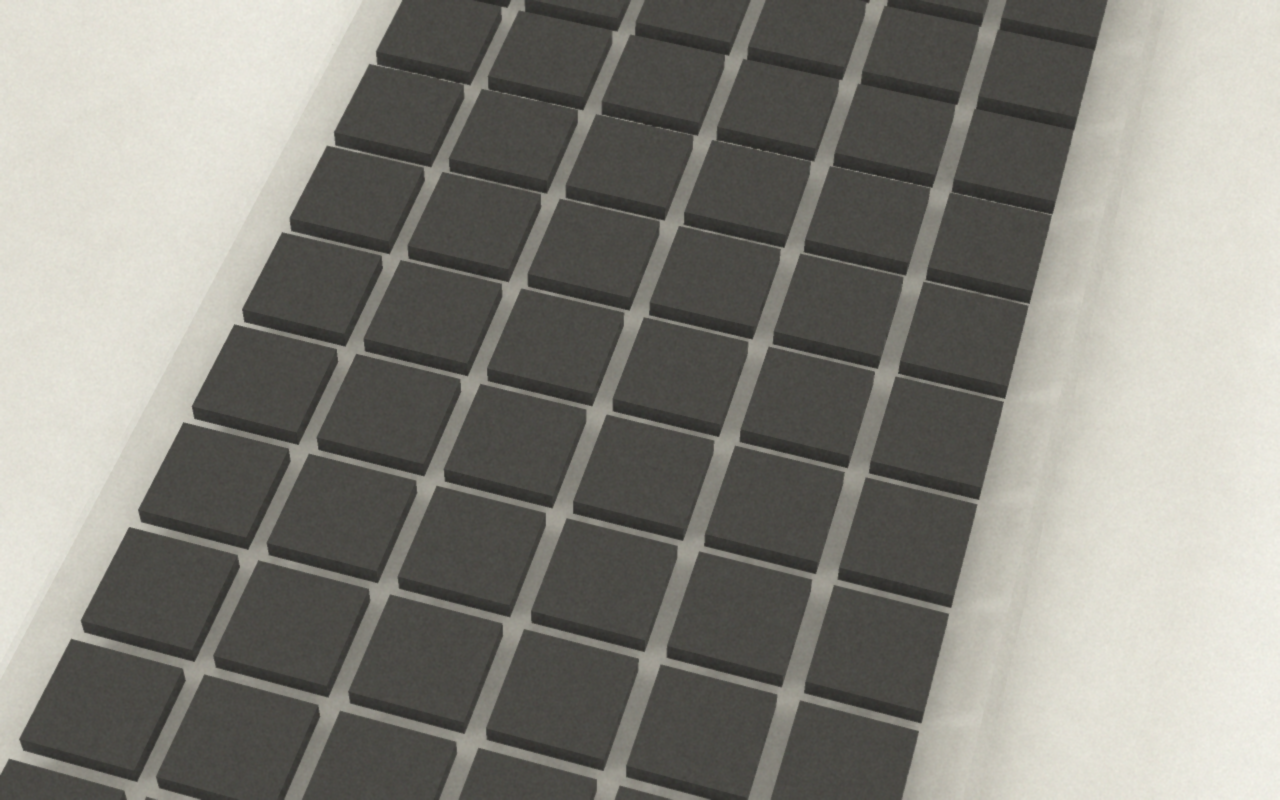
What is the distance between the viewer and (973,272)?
37.0 cm

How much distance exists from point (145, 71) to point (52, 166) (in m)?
0.026

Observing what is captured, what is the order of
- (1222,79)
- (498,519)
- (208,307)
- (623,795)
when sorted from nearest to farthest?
(623,795) → (498,519) → (208,307) → (1222,79)

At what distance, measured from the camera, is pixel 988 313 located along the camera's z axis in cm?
36.5

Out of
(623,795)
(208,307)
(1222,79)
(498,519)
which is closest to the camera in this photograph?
(623,795)

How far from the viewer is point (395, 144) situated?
38.5 centimetres

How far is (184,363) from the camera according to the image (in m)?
0.361

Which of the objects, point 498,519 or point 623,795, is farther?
point 498,519

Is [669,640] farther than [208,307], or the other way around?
[208,307]

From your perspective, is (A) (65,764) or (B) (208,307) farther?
(B) (208,307)

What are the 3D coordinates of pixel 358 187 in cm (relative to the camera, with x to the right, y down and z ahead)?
(-4.3, -3.3, 37.9)

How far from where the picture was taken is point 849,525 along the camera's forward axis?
34.5cm

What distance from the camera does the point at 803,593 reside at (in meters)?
0.334

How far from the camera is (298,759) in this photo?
12.55 inches

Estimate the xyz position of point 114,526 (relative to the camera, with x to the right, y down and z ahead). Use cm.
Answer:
(-7.3, 1.8, 34.3)

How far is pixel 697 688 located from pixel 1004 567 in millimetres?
48

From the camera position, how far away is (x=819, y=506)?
343mm

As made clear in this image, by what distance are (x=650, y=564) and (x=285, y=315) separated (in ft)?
0.227

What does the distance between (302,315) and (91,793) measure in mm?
82

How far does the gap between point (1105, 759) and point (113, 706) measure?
0.134 m

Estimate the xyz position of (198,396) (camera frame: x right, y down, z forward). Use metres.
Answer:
(-0.063, -0.001, 0.353)

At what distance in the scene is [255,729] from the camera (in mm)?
320

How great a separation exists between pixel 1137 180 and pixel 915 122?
0.139 feet
